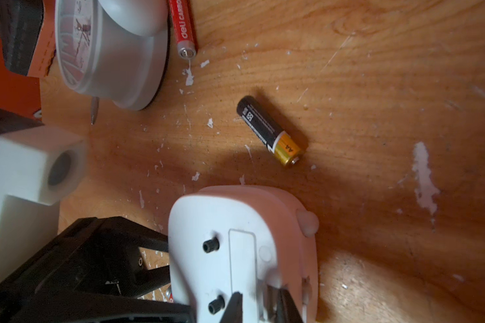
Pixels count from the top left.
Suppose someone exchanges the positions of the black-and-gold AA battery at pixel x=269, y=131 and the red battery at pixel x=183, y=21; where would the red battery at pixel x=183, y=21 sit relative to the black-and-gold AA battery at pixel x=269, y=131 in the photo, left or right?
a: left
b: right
b
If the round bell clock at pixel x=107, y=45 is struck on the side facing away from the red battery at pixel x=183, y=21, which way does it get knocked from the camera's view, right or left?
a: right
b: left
a
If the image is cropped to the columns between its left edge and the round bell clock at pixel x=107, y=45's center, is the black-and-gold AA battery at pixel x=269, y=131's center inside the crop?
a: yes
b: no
b
